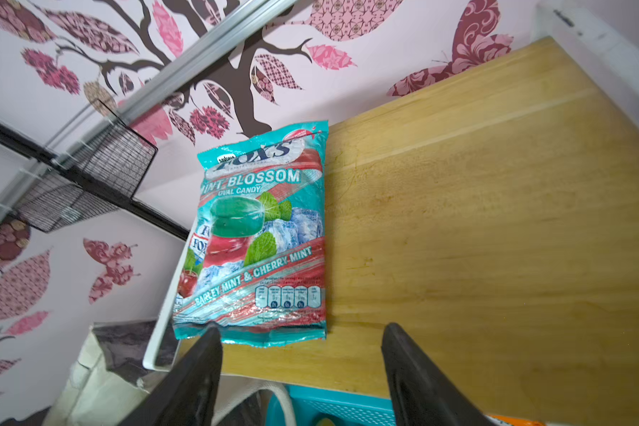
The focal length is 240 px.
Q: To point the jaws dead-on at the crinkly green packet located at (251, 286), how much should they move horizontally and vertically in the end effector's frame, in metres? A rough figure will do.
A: left by 0.03; down by 0.03
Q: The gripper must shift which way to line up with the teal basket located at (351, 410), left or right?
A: right
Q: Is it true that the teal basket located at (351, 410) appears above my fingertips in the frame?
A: no
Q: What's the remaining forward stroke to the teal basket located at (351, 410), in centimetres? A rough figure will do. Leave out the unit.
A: 11
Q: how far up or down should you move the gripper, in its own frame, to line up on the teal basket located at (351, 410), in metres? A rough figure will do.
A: down by 0.30
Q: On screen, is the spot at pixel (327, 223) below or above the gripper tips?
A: above
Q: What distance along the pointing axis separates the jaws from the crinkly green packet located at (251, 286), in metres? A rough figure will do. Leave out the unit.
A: 0.05
